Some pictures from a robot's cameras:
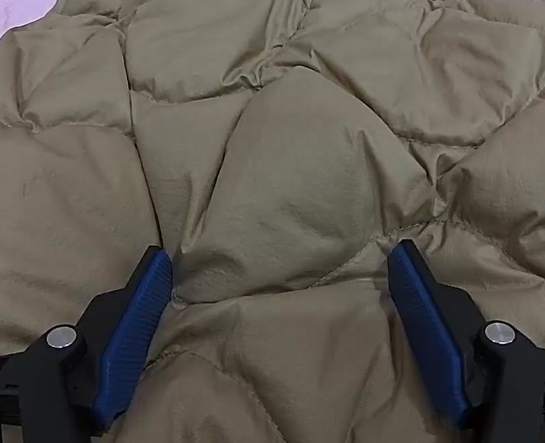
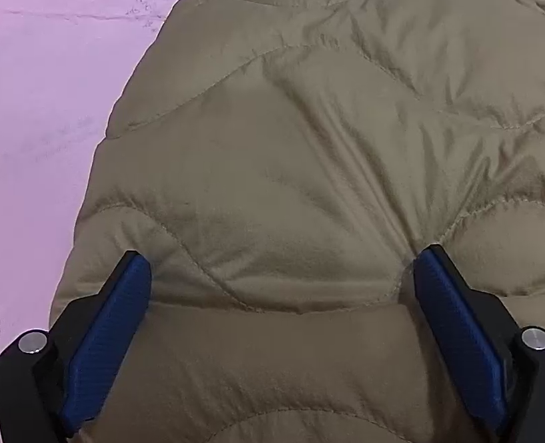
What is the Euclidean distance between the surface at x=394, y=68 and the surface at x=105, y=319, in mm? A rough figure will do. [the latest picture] The distance is about 118 mm.
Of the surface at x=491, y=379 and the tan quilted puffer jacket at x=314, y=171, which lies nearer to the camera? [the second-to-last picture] Closer: the surface at x=491, y=379
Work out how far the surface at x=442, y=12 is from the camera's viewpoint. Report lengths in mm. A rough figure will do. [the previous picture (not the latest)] Roughly 148 mm from the viewpoint.
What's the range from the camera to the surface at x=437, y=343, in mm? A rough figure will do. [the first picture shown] About 77 mm.
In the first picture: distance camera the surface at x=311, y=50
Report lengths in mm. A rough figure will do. Depth: 138 mm.
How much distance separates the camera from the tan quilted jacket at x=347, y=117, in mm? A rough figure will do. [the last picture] It's 121 mm away.
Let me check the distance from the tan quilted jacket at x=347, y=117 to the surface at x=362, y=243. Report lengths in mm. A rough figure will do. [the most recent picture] Around 39 mm.
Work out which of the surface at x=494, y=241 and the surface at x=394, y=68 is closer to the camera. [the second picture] The surface at x=494, y=241, by the look of it.
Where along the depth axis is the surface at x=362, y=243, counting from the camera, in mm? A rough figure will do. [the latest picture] About 111 mm from the camera.
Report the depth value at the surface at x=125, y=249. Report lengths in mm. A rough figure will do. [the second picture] Around 122 mm.
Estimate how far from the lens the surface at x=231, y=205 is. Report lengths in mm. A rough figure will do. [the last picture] Roughly 118 mm from the viewpoint.
